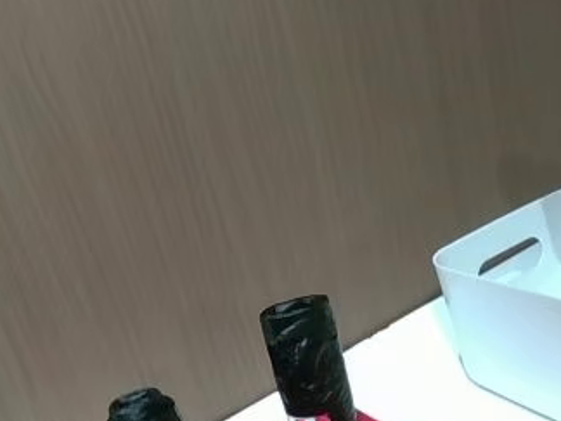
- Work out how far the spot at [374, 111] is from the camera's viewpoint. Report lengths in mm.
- It's 689mm away.
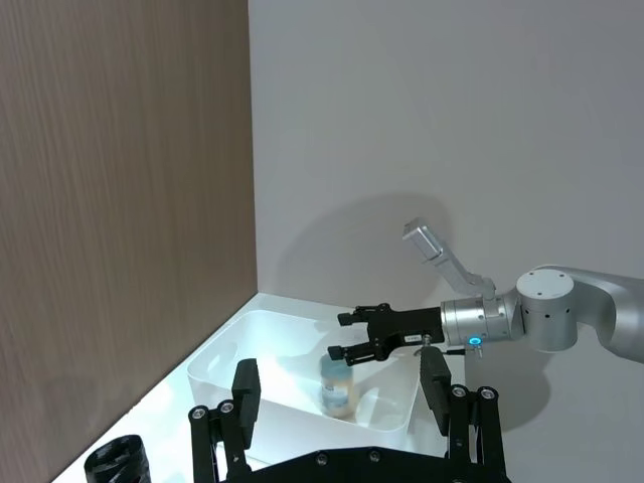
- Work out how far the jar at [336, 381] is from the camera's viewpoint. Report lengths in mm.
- It's 579mm away.
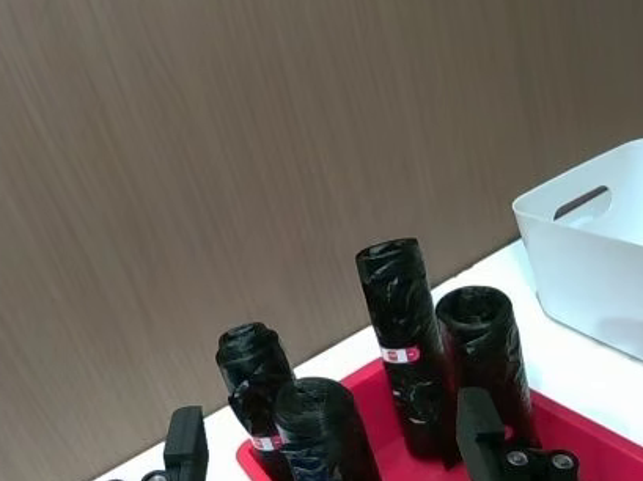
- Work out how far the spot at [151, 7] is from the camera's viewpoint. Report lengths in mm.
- It's 500mm away.
